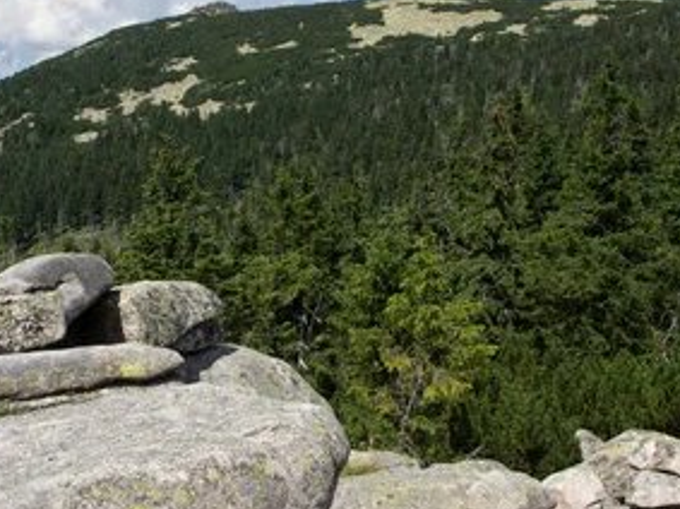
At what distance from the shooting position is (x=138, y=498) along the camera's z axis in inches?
310

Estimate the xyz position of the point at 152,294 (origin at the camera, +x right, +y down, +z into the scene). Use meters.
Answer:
(-3.65, 0.77, 15.39)

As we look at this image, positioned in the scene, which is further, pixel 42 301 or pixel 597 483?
pixel 597 483

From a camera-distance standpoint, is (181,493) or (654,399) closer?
(181,493)

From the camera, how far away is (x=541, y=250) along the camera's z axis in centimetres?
4726

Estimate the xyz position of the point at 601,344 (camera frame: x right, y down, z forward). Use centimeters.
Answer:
(1312, 448, 4262)

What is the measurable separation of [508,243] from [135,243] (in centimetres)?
2243

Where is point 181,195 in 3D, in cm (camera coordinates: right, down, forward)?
(-1016, -375, 5034)

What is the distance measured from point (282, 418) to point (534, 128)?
56.5 meters

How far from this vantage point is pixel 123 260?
159ft

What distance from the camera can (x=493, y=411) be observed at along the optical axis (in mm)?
32312

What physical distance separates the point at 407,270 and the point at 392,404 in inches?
242

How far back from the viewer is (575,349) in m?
42.0

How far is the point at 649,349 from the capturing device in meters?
43.2

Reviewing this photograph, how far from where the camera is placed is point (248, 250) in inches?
2120

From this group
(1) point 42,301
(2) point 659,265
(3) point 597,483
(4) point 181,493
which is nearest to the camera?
(4) point 181,493

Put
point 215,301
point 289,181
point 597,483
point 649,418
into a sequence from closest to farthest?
point 215,301 → point 597,483 → point 649,418 → point 289,181

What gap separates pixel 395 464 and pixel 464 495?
5944mm

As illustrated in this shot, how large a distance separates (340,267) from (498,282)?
962 cm

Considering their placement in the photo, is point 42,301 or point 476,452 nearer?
point 42,301

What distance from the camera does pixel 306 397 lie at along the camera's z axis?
17727 millimetres

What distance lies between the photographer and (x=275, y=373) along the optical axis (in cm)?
1751

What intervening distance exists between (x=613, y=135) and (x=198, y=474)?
6755 centimetres
